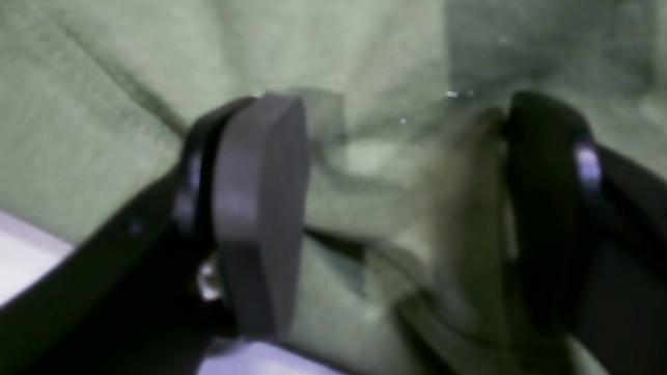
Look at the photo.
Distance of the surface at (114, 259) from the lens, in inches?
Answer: 3.0 inches
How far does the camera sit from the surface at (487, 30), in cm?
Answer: 11.0 centimeters
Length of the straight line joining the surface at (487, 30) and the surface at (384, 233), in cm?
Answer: 4.5 centimeters
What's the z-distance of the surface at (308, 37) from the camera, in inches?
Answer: 4.6 inches
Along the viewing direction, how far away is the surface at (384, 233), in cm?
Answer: 11.1 centimeters
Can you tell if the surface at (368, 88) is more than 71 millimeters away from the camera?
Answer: Yep
